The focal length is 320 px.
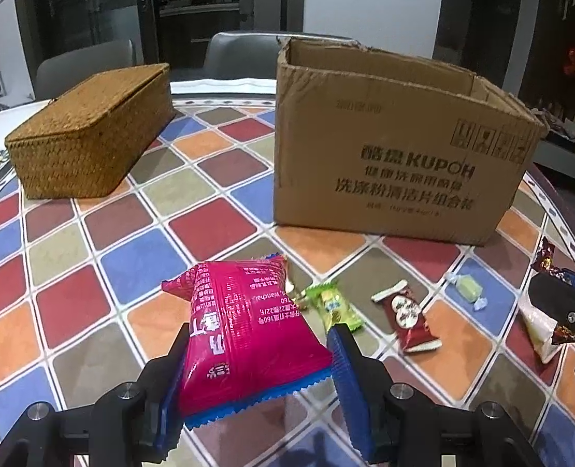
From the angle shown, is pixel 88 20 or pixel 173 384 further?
pixel 88 20

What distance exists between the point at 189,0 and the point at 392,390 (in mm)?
3863

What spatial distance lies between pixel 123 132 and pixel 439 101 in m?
0.340

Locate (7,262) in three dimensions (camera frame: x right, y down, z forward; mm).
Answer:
(-301, 27, 245)

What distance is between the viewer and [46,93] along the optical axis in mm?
692

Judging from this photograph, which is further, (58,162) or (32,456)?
(58,162)

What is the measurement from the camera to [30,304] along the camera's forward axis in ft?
0.703

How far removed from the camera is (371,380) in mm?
79

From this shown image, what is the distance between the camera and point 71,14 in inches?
44.29

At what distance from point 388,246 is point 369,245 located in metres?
0.019

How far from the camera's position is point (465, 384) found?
7.57 inches

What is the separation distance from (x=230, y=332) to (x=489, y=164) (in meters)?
0.251

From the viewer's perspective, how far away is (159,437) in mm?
59

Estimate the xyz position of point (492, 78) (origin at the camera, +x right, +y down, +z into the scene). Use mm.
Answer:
(1869, -1412, 2191)

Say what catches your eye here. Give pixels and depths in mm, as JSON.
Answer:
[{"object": "checkered tablecloth", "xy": [61, 306], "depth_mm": 218}, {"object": "pink snack packet", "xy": [248, 328], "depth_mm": 90}, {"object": "closed wicker box", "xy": [91, 130], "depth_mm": 275}, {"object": "red-brown packet", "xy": [408, 322], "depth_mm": 211}]

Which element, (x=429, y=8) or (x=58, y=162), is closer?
(x=58, y=162)

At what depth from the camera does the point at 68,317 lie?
212 millimetres

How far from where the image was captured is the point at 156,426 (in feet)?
0.200
